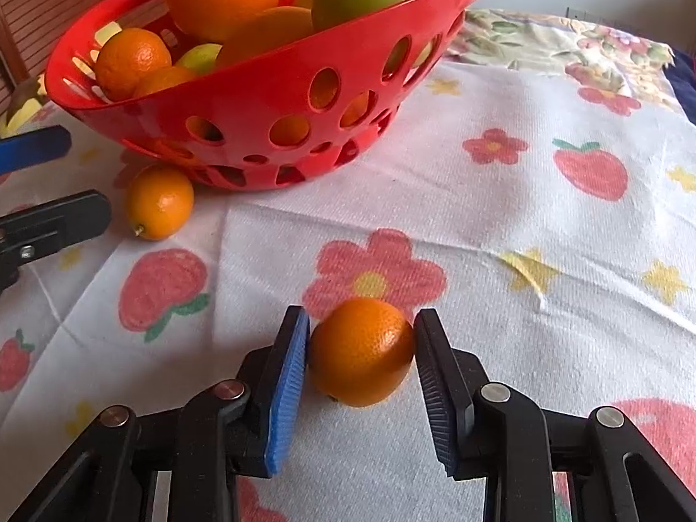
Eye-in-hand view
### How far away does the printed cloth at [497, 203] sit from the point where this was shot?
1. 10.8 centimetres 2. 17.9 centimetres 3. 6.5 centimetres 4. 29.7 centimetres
2

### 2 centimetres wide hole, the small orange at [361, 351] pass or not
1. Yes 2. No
2

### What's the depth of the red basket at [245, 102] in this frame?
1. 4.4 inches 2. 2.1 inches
1

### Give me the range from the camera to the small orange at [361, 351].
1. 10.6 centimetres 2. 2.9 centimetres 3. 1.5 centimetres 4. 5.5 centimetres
1

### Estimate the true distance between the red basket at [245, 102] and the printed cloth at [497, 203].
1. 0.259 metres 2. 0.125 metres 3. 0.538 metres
2

